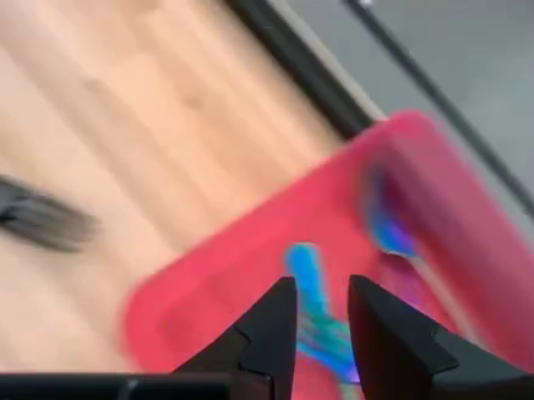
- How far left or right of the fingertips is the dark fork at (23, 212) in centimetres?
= left by 14.6
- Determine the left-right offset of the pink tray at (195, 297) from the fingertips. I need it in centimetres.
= left by 6.2
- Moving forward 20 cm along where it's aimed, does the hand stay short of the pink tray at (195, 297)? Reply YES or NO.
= NO
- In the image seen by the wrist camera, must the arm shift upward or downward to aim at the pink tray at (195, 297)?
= down
